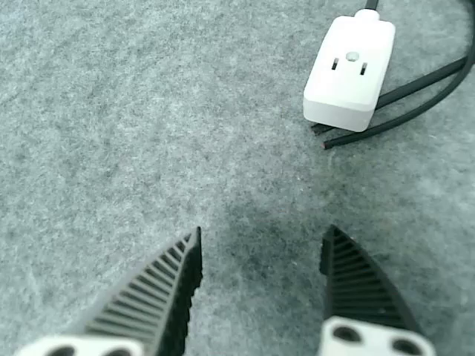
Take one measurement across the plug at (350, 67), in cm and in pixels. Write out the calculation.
True size ≈ 2.9 cm
Endpoints: (316, 57), (383, 78)
Apparent size = √((383 - 316)² + (78 - 57)²) = 70 px
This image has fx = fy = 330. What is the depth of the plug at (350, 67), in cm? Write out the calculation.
Depth = focal length × true size / apparent size = 330 × 2.9 / 70 = 13.7 cm
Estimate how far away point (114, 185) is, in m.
0.17
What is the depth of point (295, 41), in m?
0.17
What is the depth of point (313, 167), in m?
0.15
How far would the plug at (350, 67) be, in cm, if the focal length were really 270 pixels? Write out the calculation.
Depth = focal length × true size / apparent size = 270 × 2.9 / 70 = 11.2 cm
